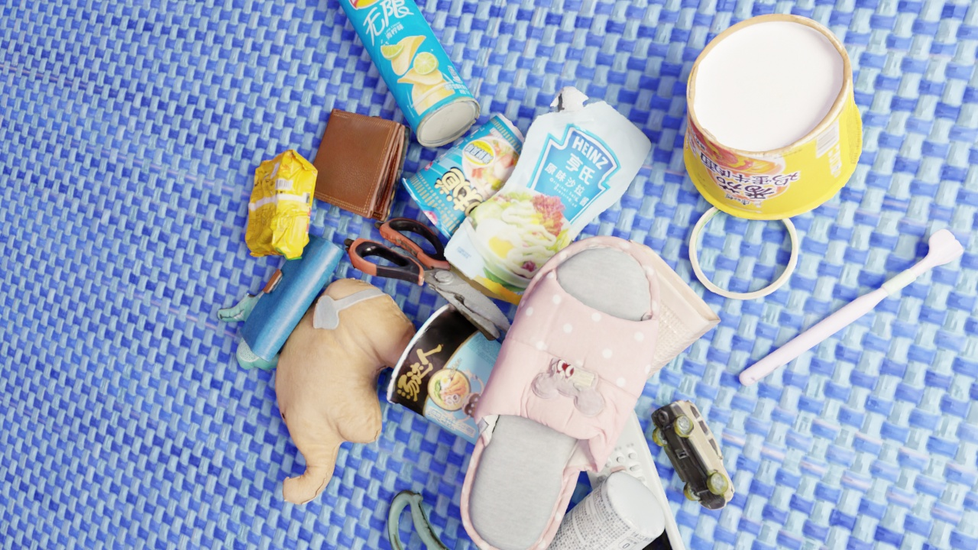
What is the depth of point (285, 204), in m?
0.712
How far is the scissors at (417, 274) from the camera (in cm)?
63.6
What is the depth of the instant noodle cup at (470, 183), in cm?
65.0
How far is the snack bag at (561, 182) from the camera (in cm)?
61.5
